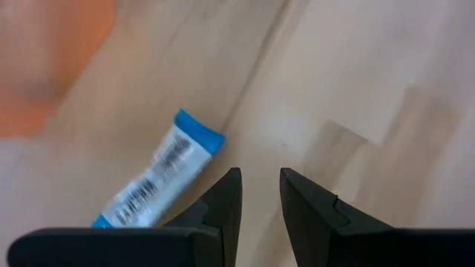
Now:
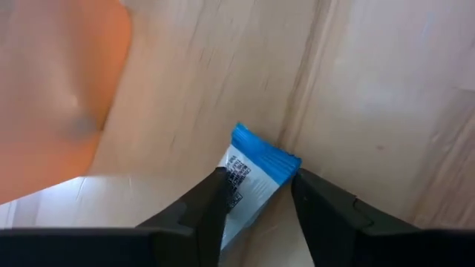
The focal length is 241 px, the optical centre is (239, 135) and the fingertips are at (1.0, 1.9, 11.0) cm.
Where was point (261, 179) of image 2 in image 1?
[197, 150]
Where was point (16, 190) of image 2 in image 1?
out of view
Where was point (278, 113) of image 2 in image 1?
[225, 107]
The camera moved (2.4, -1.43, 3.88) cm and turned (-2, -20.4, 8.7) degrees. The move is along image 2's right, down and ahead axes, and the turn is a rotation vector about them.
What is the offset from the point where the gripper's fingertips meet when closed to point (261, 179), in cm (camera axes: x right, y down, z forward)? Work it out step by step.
Same point in image 1: (197, 150)
Lens distortion: small
With the camera's turn undone = (197, 150) rotated by (2, 20.4, -8.7) degrees = (286, 141)
Shift in y = 141 - 179 = -38 px
Pixels from centre = 141 - 135 = 6 px
Depth = (focal length * move down - pixels from centre * move ahead) / shift = (241 * (-1.43) - 6 * 3.88) / (-38) = (-344.63 - 23.28) / (-38) = -367.91 / (-38) = 9.7 cm
Right of the camera = (x - centre x) * depth / focal length = (261 - 239) * 9.7 / 241 = 0.9 cm
Down from the camera = (y - centre y) * depth / focal length = (179 - 135) * 9.7 / 241 = 1.8 cm
Offset = (right, down, depth) - fingertips = (0.9, 1.8, 9.7) - (1.0, 1.9, 11.0) = (-0.1, -0.1, -1.3) cm
Between the fingers? yes
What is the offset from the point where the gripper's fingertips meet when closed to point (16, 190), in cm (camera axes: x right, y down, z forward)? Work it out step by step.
Same point in image 1: out of view, so can't triangulate
Depth by eye ~ 10.9 cm
Right of the camera = (x - centre x) * depth / focal length = (16 - 239) * 10.9 / 241 = -10.1 cm
Down from the camera = (y - centre y) * depth / focal length = (190 - 135) * 10.9 / 241 = 2.5 cm
Offset = (right, down, depth) - fingertips = (-10.1, 2.5, 10.9) - (1.0, 1.9, 11.0) = (-11.1, 0.6, -0.1) cm
Between the fingers? no
